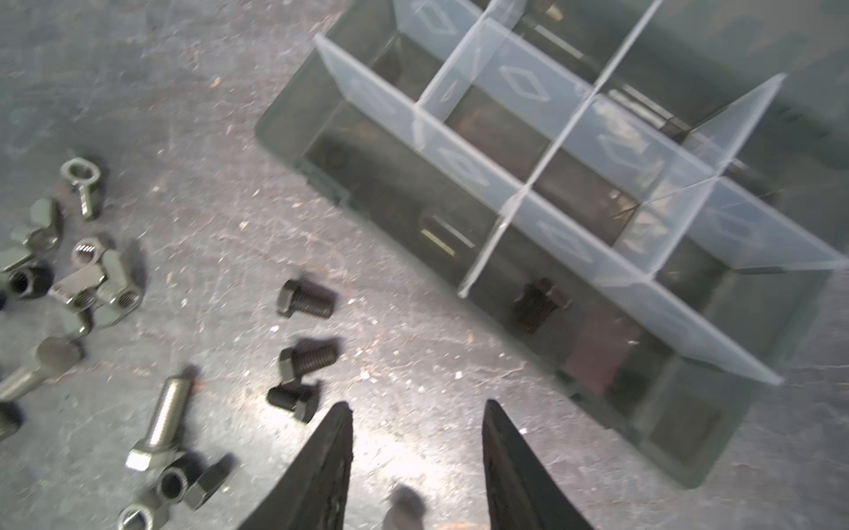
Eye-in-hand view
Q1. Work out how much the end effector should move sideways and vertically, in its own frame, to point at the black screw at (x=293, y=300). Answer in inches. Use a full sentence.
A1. The sideways and vertical offset from the gripper's axis to the black screw at (x=293, y=300) is 3.1 in left and 1.0 in down.

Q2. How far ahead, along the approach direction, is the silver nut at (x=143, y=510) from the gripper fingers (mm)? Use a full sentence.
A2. The forward distance from the fingertips along the approach axis to the silver nut at (x=143, y=510) is 41 mm.

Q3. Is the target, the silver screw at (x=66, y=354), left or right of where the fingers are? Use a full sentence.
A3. The lateral correction needed for the silver screw at (x=66, y=354) is to the left.

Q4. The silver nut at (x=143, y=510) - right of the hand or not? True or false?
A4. false

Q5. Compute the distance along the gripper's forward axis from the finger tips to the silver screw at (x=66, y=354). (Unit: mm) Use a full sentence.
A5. In the pointing direction, the distance still to close between the jaws and the silver screw at (x=66, y=354) is 101 mm.

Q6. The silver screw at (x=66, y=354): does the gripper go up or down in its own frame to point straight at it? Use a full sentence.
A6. For pointing at the silver screw at (x=66, y=354), the required vertical shift in the gripper's frame is down.

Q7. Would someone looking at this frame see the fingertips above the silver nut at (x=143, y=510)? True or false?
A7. True.

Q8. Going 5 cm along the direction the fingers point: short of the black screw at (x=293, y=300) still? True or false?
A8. true

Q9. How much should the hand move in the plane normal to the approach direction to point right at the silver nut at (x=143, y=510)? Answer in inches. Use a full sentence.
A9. The sideways and vertical offset from the gripper's axis to the silver nut at (x=143, y=510) is 6.9 in left and 5.4 in down.

